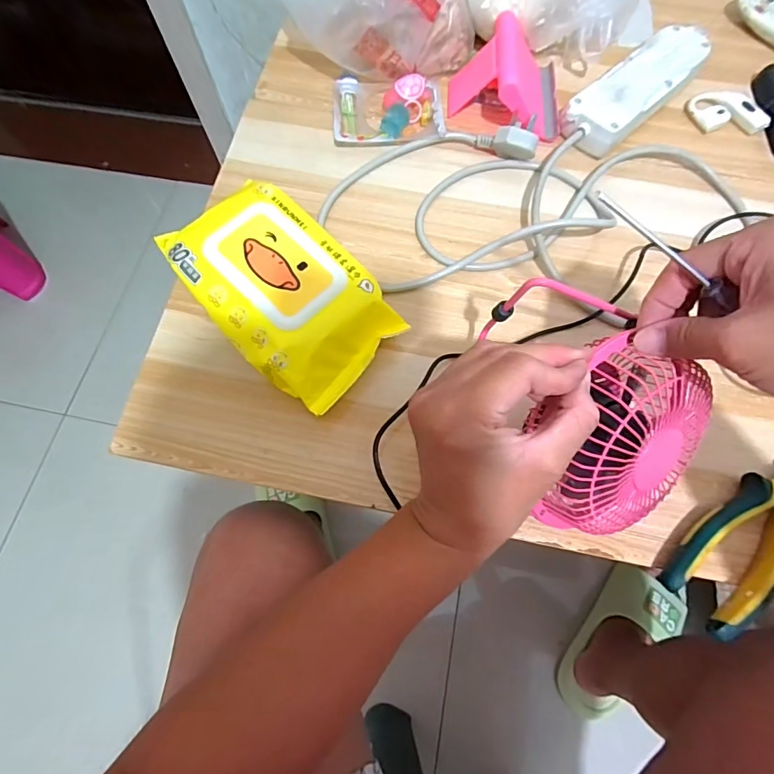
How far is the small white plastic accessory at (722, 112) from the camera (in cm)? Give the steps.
Edge pixels: (685, 112), (767, 114)
Actual span ≈ 7.8 cm
Span in the image = sqrt((767 - 685)^2 + (114 - 112)^2) = 82 px
Focal length ≈ 440 px
Distance = focal length * actual span / span in the image = 440 * 7.8 / 82 = 41.9 cm
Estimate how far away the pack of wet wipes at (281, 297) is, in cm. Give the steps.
Edge pixels: (203, 213), (362, 372)
Actual span ≈ 16.9 cm
Span in the image = sqrt((362 - 203)^2 + (372 - 213)^2) = 225 px
Distance = focal length * actual span / span in the image = 440 * 16.9 / 225 = 33.0 cm
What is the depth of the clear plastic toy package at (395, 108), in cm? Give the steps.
Edge pixels: (332, 111), (442, 106)
Actual span ≈ 10.1 cm
Span in the image = sqrt((442 - 332)^2 + (111 - 106)^2) = 110 px
Distance = focal length * actual span / span in the image = 440 * 10.1 / 110 = 40.4 cm
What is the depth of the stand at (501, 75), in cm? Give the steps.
Edge pixels: (511, 11), (512, 121)
Actual span ≈ 10.2 cm
Span in the image = sqrt((512 - 511)^2 + (121 - 11)^2) = 110 px
Distance = focal length * actual span / span in the image = 440 * 10.2 / 110 = 40.8 cm
